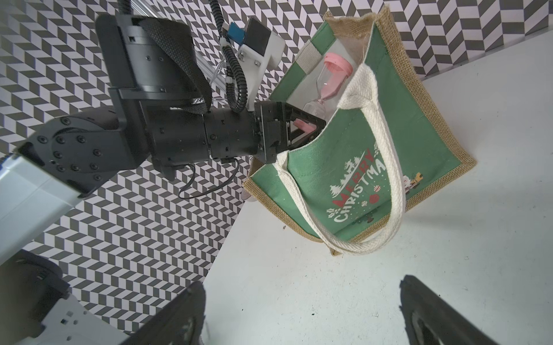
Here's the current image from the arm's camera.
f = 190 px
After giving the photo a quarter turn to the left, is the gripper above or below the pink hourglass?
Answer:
below
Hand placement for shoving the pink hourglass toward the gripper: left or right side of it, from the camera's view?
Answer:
right
